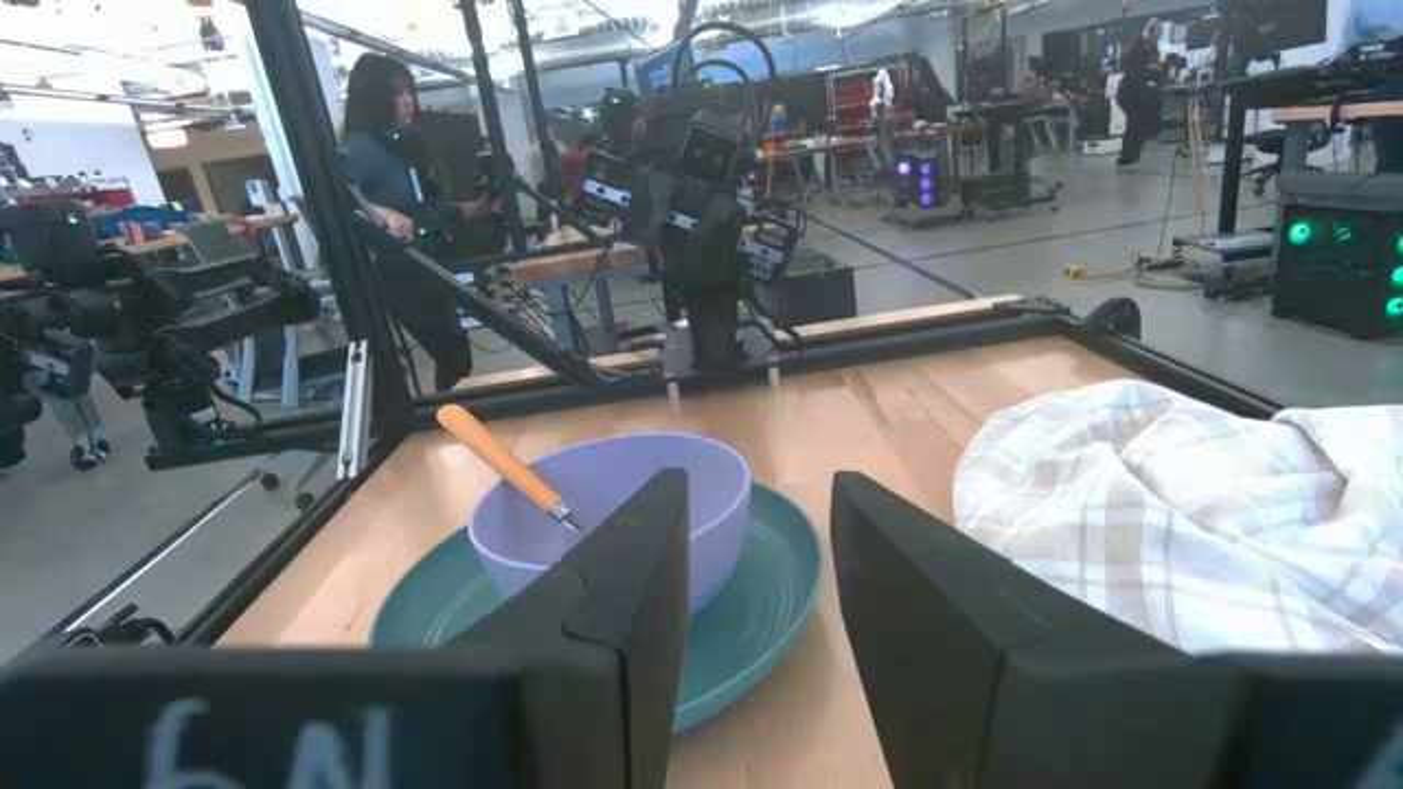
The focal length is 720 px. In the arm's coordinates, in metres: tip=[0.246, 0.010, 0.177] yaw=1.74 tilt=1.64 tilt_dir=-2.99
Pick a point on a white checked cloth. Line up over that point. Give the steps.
White checked cloth: pixel (1206, 518)
Going straight down, the gripper lands: below the image
Error right in the image ≈ 0.214 m
Error up in the image ≈ 0.209 m
Image right, in the arm's axes = (cos(yaw), sin(yaw)) = (cos(1.74), sin(1.74)) = (-0.168, 0.986)
Image up, in the arm's axes = (-sin(yaw), cos(yaw)) = (-0.986, -0.168)
Move = error right × image right + error up × image up = 0.214 × (-0.168, 0.986) + 0.209 × (-0.986, -0.168) = (-0.242, 0.176) m
Goal = tip + move = (0.246, 0.010) + (-0.242, 0.176) = (0.004, 0.186) m
Distance to move = √((-0.242)² + 0.176²) = 0.299 m
Lined up to begin with (within 0.02 m)? 0.299 ≥ 0.02, so no
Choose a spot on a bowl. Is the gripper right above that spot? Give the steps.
Bowl: pixel (597, 472)
Going straight down, the gripper lands: below the image
Error right in the image ≈ -0.092 m
Error up in the image ≈ 0.313 m
Image right, in the arm's axes = (cos(yaw), sin(yaw)) = (cos(1.74), sin(1.74)) = (-0.168, 0.986)
Image up, in the arm's axes = (-sin(yaw), cos(yaw)) = (-0.986, -0.168)
Move = error right × image right + error up × image up = -0.092 × (-0.168, 0.986) + 0.313 × (-0.986, -0.168) = (-0.293, -0.143) m
Goal = tip + move = (0.246, 0.010) + (-0.293, -0.143) = (-0.047, -0.133) m
Distance to move = √((-0.293)² + (-0.143)²) = 0.326 m
Lined up (within 0.02 m)? 0.326 ≥ 0.02, so no
